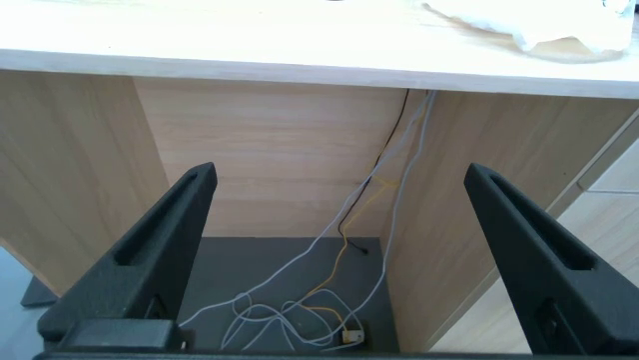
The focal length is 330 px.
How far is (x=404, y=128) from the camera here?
907 millimetres

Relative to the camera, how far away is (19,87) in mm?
483

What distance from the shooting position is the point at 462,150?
694 millimetres

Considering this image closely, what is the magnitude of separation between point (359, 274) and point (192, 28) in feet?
3.31

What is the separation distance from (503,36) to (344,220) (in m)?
0.89

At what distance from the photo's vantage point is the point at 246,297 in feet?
3.60

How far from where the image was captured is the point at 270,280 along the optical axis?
1.14m

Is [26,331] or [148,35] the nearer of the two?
[148,35]

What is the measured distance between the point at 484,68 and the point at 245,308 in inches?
39.49

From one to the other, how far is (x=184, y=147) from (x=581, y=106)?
0.88 meters

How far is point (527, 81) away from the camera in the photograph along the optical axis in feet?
0.93

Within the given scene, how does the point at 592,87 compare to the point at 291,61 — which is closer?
the point at 291,61

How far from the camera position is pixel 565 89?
28.8 cm

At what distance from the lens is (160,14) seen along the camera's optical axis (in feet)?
1.07

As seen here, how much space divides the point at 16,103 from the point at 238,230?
80.3cm

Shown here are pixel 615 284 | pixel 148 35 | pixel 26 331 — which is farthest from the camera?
pixel 26 331

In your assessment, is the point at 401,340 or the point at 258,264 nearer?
the point at 401,340

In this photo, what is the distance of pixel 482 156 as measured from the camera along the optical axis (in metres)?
0.63

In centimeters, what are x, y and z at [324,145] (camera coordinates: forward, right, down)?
(95.3, 1.7, -11.4)

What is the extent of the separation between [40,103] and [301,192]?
2.278 feet

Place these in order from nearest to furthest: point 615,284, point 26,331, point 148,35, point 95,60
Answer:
point 615,284 < point 95,60 < point 148,35 < point 26,331

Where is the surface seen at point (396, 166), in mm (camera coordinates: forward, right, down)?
(1007, 233, -58)

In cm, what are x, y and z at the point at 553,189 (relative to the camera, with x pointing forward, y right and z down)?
(46.3, 32.4, 0.5)
